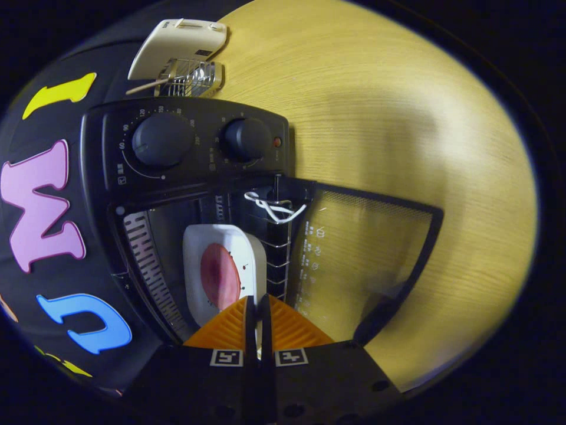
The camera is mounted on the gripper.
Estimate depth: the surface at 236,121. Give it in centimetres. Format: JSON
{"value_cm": 11.6}
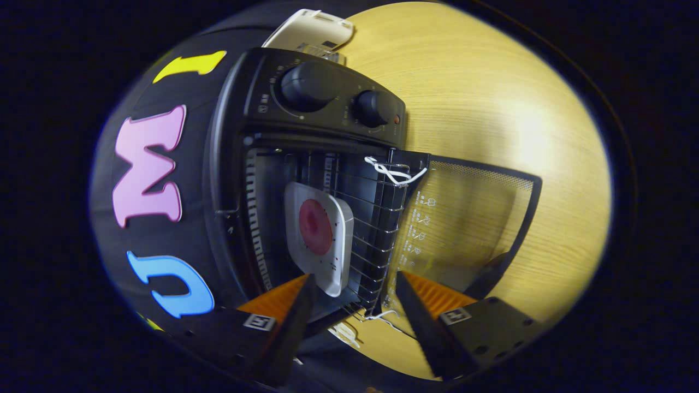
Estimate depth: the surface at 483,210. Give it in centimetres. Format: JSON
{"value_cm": 14.2}
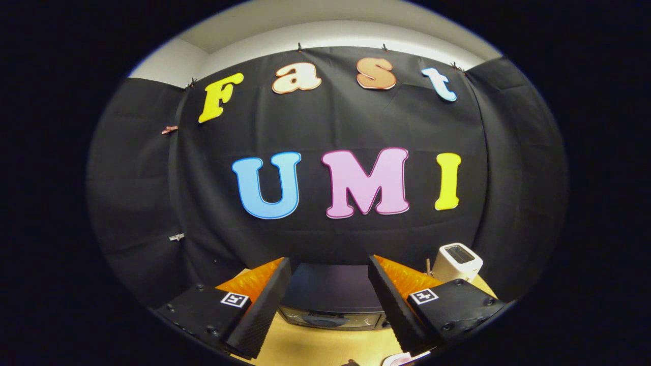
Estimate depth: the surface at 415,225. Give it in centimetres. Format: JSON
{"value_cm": 67.4}
